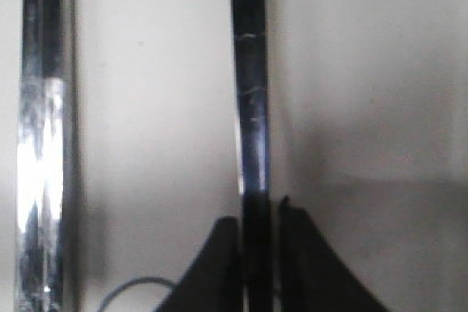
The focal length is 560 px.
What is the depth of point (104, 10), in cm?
12.1
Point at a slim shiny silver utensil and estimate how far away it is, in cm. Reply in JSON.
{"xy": [45, 160], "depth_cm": 12.5}
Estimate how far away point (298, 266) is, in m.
0.093
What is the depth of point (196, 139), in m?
0.124
